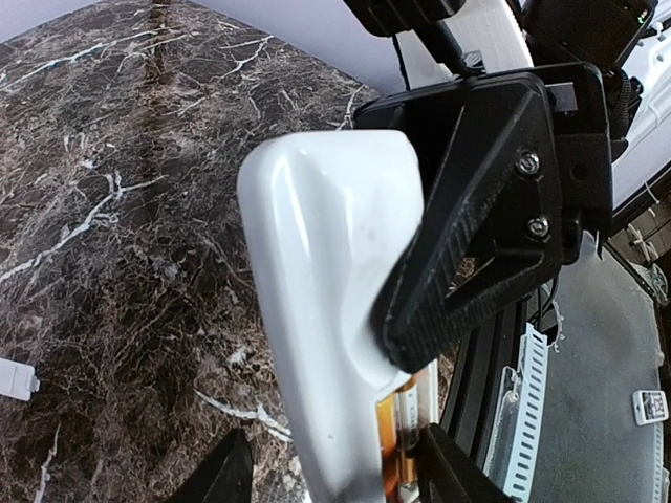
> The orange battery at pixel <389, 430> or point <144, 57>, which one's closer? Answer in a sentence.
Between the orange battery at pixel <389, 430> and point <144, 57>, the nearer to the camera turns out to be the orange battery at pixel <389, 430>.
> Need the farther of the white remote control at pixel <325, 272> and point <445, 384> from the camera. Answer in a sentence.
Comparing how far the white remote control at pixel <325, 272> and point <445, 384> are from the camera, the farther is point <445, 384>.
> which is deeper point <460, 301> or point <397, 84>
Answer in a sentence.
Comparing point <460, 301> with point <397, 84>, the object at greater depth is point <397, 84>.
> If you measured straight from the white remote control at pixel <325, 272> to point <445, 384> with a ruler, what would you get? Measure in mm. Answer in a sentence.
The distance separating the white remote control at pixel <325, 272> and point <445, 384> is roughly 265 mm.
> Quick one: depth of point <615, 95>? Measure in mm. Answer in a sentence.
Point <615, 95> is at a depth of 140 mm.
> How far off is point <528, 331> from whoever took this picture? Measure in mm. Answer in a sentence.
As far as I can tell, point <528, 331> is 361 mm from the camera.
